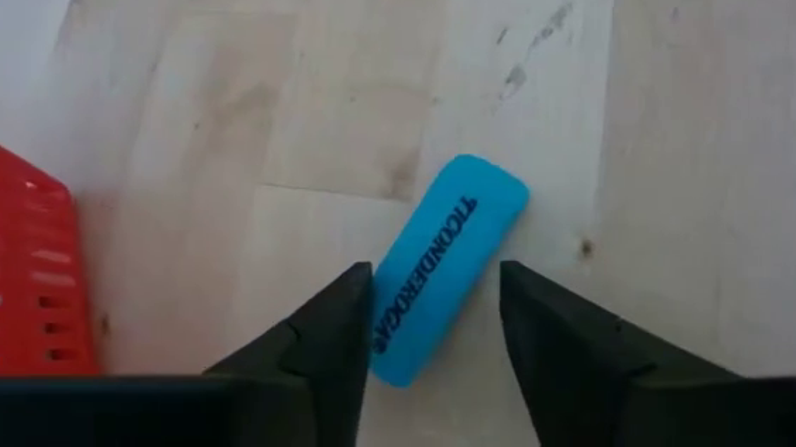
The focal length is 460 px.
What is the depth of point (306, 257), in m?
0.119
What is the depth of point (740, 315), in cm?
9.7
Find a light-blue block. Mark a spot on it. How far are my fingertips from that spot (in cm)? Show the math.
Where the fingertips would meet: at (432, 279), depth ≈ 11.0 cm
Light-blue block: at (445, 271), depth ≈ 10.4 cm
Forward = object depth - fingertip depth = 10.4 - 11.0 = -0.6 cm
Right of the fingertips ≈ 0.2 cm
Down from the fingertips ≈ -0.3 cm
Total distance = sqrt(forward^2 + right^2 + down^2) = sqrt((-0.6)^2 + 0.2^2 + (-0.3)^2) = 0.7 cm
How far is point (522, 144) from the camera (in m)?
0.113
